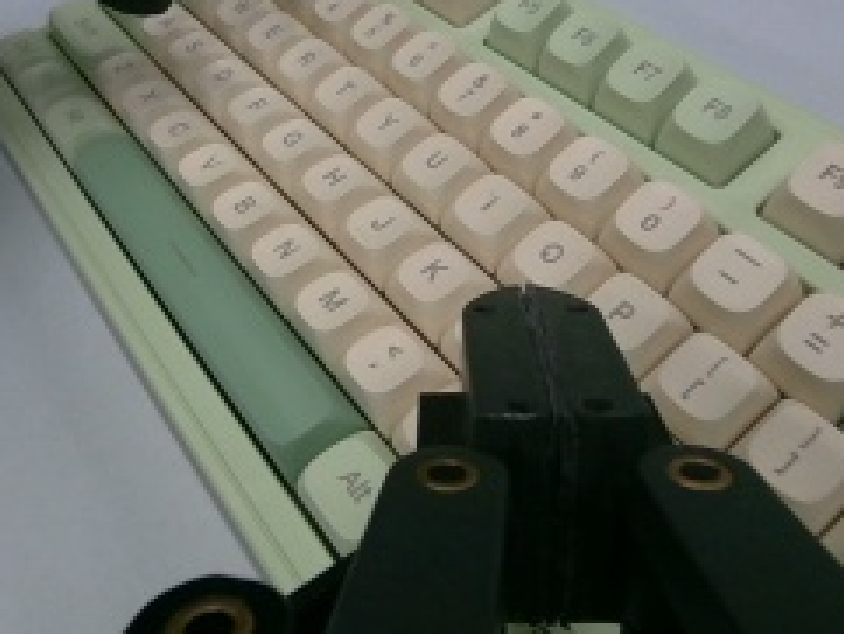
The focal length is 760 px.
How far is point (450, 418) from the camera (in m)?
0.08
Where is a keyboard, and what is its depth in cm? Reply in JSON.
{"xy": [393, 134], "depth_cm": 17.7}
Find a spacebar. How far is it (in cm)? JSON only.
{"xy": [292, 404], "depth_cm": 14.2}
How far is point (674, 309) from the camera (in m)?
0.14
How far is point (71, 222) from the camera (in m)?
0.19
